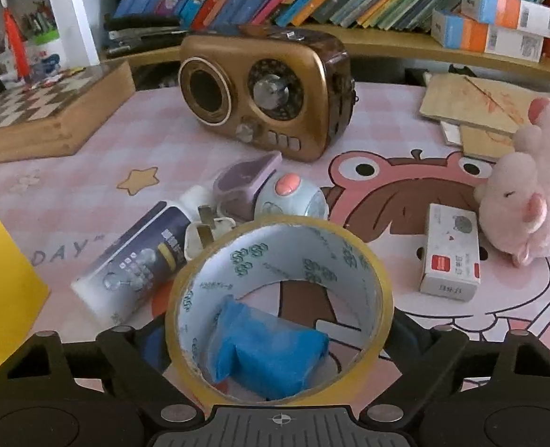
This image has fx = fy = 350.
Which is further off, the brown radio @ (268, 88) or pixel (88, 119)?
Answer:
pixel (88, 119)
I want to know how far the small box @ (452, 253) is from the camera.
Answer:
16.4cm
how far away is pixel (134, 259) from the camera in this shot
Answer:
16.1cm
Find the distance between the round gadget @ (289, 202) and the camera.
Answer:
16.8cm
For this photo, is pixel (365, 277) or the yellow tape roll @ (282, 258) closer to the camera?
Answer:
pixel (365, 277)
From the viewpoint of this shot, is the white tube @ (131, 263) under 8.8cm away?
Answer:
nope
